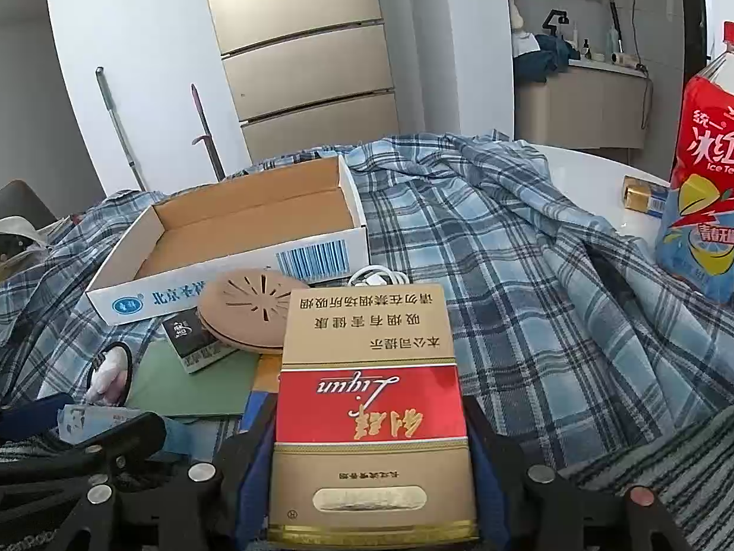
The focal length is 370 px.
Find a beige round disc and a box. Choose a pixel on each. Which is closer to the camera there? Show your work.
Beige round disc: pixel (244, 307), depth ≈ 20.8 cm
Box: pixel (369, 452), depth ≈ 9.3 cm
Depths: 9.3 < 20.8
Answer: box
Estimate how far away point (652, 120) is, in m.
1.251
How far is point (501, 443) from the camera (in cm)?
8.9
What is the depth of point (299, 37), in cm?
88.5
